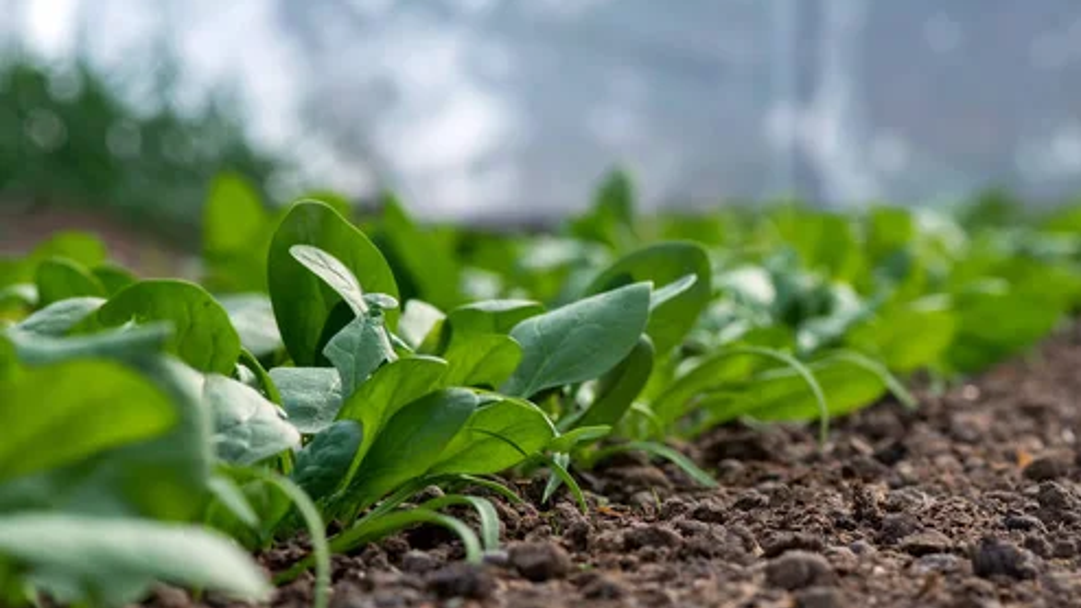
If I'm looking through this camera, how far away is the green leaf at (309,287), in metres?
Somewhere near 0.68 m.
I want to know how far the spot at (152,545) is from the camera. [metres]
0.47 m from the camera.
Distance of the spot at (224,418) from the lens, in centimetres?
Around 56 cm.
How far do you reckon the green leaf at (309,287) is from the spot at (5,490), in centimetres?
Estimated: 19 cm.
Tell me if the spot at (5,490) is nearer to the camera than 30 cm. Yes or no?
No.
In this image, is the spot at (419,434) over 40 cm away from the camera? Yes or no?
Yes.
